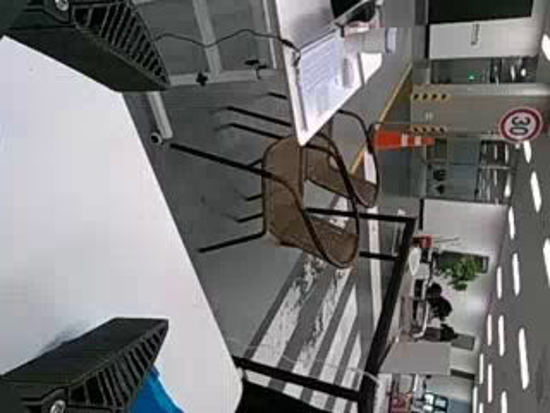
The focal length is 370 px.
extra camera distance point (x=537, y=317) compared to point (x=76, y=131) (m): 5.73
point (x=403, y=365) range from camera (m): 1.32
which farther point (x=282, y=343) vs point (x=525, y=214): point (x=525, y=214)
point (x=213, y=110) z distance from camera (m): 1.90
